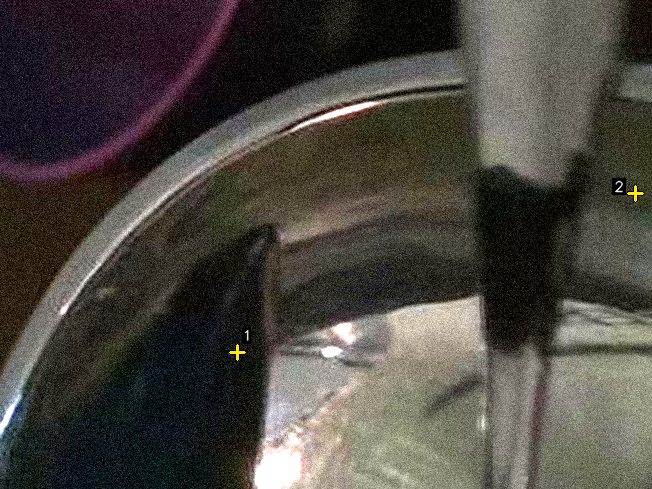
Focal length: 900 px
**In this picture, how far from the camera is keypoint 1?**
approximately 3.7in

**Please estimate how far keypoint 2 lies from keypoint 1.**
approximately 1.9in

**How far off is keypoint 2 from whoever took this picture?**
approximately 4.0in

